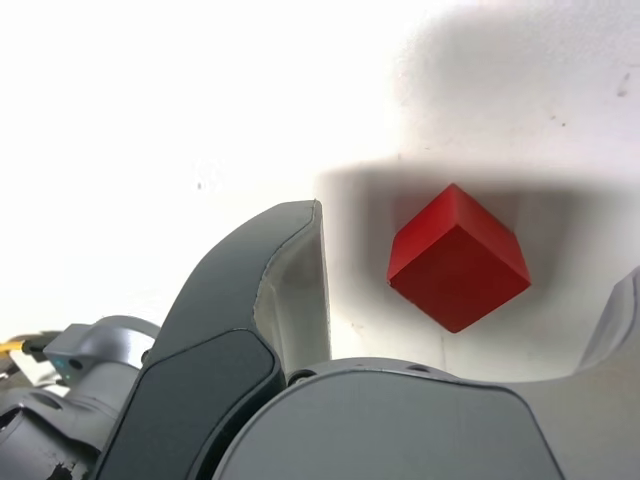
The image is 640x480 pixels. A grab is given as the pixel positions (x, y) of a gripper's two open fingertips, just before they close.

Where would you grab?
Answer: [[373, 279], [515, 170]]

